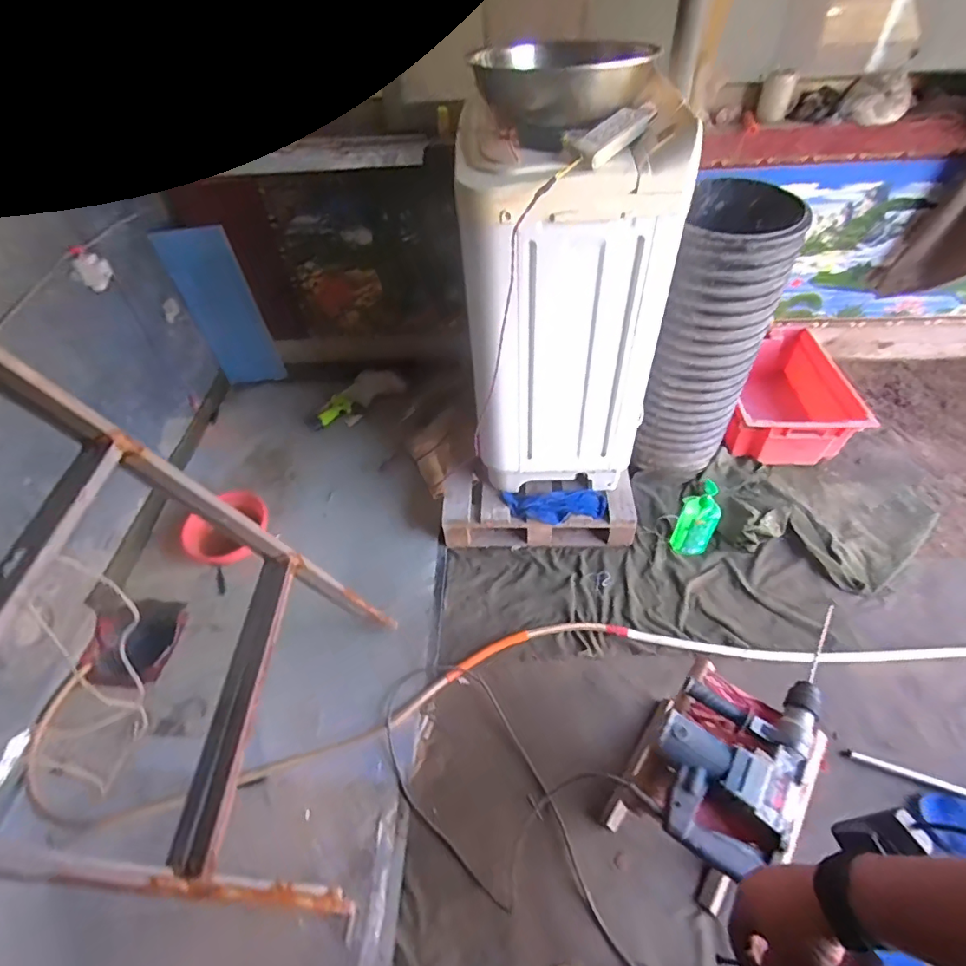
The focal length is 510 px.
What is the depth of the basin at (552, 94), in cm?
102.6
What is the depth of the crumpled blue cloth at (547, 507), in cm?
146.9
